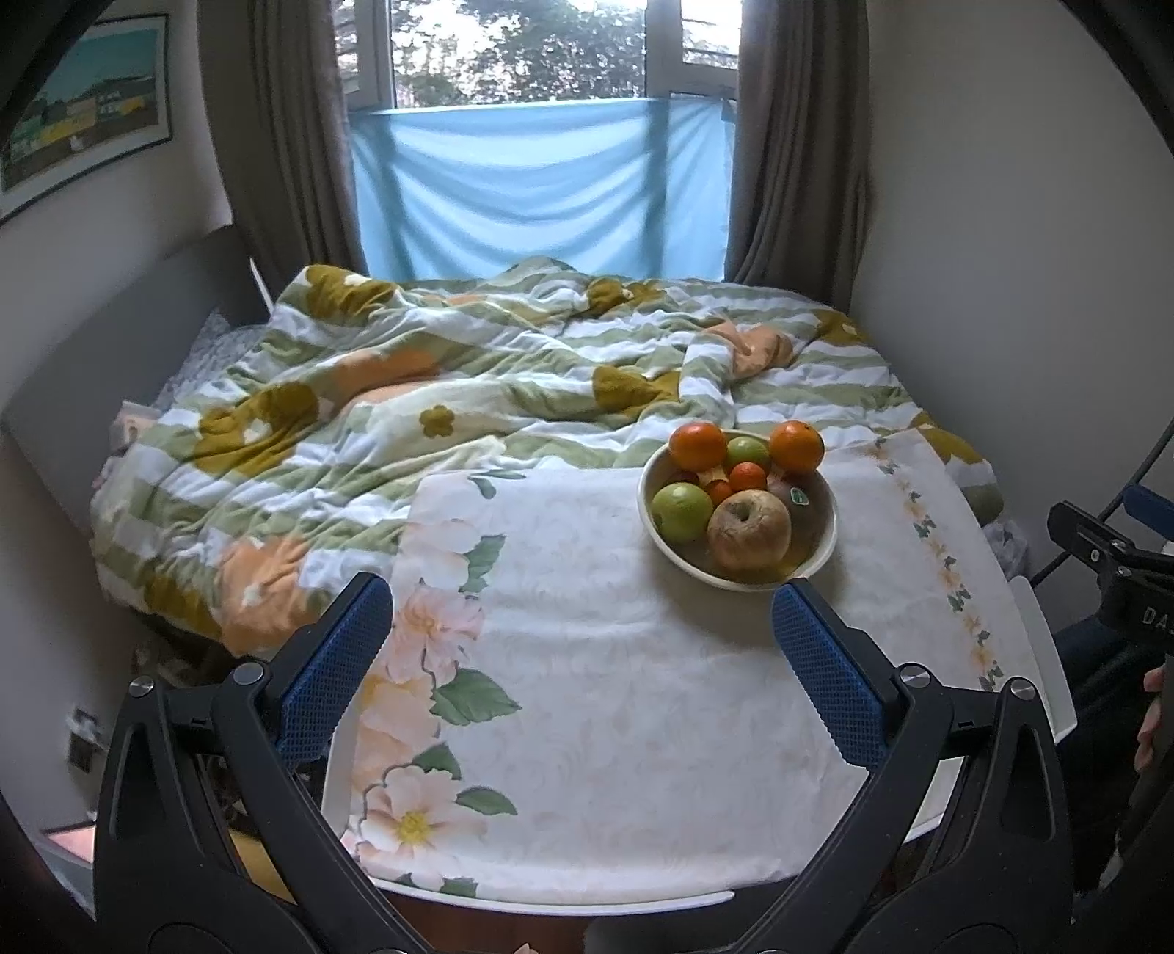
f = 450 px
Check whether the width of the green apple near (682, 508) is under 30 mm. no
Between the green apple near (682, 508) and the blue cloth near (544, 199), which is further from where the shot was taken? the blue cloth
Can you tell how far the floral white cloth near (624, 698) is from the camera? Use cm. 30.4 cm
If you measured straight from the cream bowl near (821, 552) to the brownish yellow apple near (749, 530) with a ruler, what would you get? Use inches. 3.7 in
